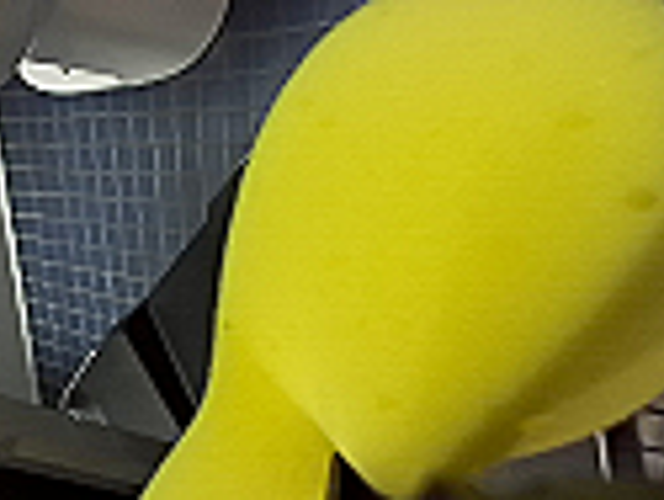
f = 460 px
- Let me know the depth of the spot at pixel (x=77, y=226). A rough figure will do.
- 966 mm
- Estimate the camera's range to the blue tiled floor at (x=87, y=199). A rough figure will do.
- 931 mm
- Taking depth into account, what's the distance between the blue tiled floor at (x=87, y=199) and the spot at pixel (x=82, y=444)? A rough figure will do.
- 765 mm
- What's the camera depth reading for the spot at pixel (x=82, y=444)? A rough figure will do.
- 291 mm
